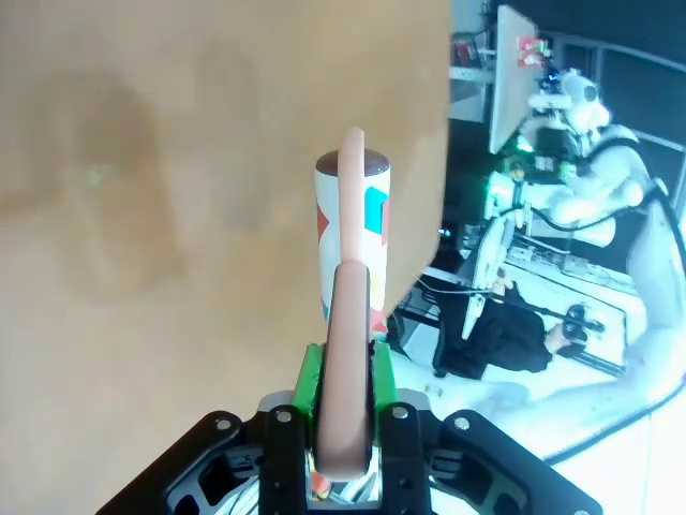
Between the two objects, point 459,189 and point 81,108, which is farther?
point 459,189

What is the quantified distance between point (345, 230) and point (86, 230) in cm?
14.8

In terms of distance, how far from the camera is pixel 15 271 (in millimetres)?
154

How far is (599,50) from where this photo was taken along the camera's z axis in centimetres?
299.0

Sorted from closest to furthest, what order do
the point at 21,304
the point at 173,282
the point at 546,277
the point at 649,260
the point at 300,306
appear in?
the point at 21,304, the point at 173,282, the point at 300,306, the point at 649,260, the point at 546,277

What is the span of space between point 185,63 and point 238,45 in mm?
47

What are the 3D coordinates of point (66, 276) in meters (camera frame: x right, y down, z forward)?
(-0.157, 0.007, 0.183)

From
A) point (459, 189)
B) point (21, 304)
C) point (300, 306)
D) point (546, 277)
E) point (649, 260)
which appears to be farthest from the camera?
point (546, 277)

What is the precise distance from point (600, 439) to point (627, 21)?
14.028 ft

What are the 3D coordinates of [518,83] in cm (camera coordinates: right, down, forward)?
(81.3, -83.4, 153.3)

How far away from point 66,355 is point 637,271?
832 mm

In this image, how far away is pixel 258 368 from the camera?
0.368 meters

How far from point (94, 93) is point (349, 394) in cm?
19.7

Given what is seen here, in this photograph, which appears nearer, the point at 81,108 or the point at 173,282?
the point at 81,108

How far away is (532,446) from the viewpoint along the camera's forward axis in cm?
56.3

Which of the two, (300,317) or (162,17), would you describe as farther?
(300,317)

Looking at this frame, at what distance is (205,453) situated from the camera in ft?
0.303

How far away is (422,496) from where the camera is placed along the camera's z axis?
0.252 feet

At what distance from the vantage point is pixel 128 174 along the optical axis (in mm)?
202

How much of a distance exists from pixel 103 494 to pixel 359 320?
10.22 inches

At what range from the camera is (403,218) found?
1.910 ft

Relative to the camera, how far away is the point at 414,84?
49.3 centimetres

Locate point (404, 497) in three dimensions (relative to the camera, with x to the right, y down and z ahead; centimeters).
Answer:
(1.4, 5.3, 7.6)
